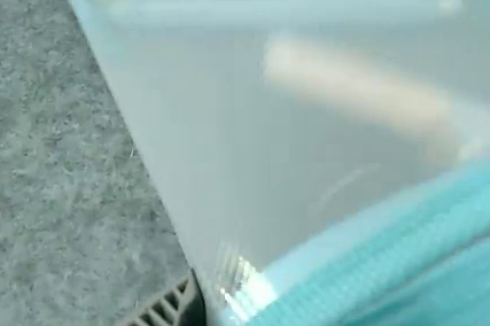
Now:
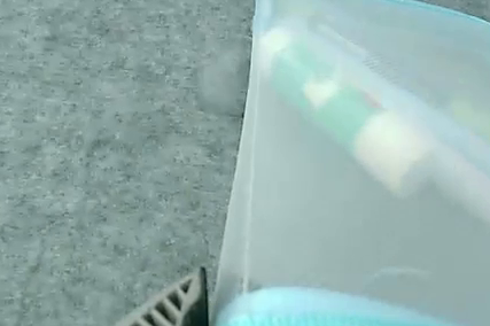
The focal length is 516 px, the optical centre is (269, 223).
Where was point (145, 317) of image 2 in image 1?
on the gripper
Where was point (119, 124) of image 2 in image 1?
out of view
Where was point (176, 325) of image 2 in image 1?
on the gripper
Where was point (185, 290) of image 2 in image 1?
on the gripper
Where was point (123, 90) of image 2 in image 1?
out of view
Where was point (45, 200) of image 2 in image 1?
out of view
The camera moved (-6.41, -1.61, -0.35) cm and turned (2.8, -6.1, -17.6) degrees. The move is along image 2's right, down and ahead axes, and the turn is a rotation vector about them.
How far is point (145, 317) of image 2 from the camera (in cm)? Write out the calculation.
Same point in image 1: it moves with the camera, so can't triangulate
Depth ≈ 11.0 cm
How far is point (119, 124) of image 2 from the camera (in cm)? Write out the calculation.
Same point in image 1: out of view, so can't triangulate
Depth ≈ 21.1 cm
